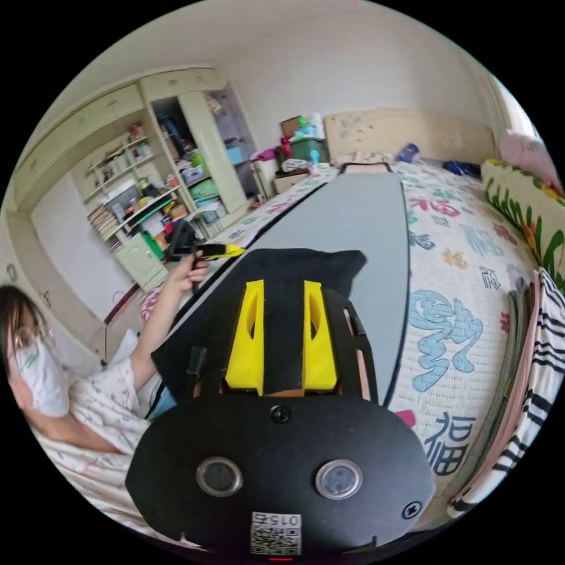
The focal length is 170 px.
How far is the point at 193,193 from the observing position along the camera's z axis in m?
2.836

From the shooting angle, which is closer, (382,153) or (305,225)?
(305,225)

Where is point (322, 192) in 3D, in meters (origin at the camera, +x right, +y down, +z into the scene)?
(0.330, -0.737, 1.142)

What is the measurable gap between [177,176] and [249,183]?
1966 mm

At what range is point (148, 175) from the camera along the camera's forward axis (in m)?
2.407

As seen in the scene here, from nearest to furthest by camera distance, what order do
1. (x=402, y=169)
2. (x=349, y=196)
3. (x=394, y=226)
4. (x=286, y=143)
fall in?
1. (x=394, y=226)
2. (x=349, y=196)
3. (x=402, y=169)
4. (x=286, y=143)

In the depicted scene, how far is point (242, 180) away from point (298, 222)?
3.834m

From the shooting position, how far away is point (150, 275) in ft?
8.435

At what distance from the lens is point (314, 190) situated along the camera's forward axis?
4.194 ft

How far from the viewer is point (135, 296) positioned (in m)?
2.753

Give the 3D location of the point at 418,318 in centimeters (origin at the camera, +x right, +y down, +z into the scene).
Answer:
(32.7, 7.1, 30.8)

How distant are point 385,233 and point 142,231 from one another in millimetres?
3799

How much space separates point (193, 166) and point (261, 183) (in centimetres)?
155.6

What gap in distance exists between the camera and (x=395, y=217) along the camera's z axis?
0.609 metres

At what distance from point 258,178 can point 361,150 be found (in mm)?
2075

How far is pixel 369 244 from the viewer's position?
530 mm

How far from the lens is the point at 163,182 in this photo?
2.497 metres

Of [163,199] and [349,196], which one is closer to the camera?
[349,196]

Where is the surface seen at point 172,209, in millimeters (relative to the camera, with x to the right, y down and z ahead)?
(-2193, -1590, 2742)

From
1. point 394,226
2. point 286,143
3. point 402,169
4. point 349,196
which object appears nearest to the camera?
point 394,226

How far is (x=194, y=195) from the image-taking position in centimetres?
287.1

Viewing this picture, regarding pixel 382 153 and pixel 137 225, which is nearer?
pixel 382 153

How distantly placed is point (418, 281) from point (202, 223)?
3593 mm
